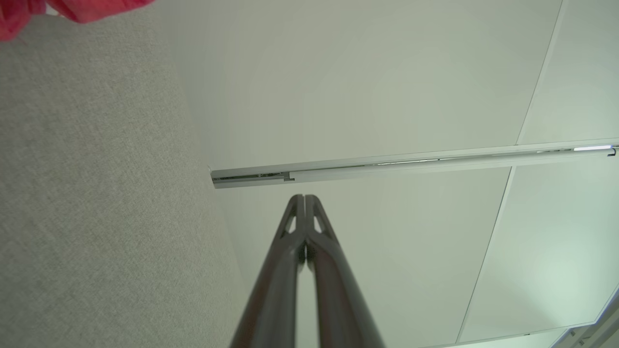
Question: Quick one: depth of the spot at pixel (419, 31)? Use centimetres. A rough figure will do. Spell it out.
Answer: sixty-one centimetres

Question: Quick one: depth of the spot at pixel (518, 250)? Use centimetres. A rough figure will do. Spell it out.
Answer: one hundred one centimetres

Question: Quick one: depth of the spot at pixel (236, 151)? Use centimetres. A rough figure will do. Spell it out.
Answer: seventy-three centimetres

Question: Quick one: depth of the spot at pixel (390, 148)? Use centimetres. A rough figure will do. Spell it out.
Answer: seventy-six centimetres

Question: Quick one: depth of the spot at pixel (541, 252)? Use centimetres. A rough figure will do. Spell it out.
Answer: one hundred three centimetres

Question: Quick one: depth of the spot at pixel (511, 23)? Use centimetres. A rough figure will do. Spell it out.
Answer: sixty-one centimetres

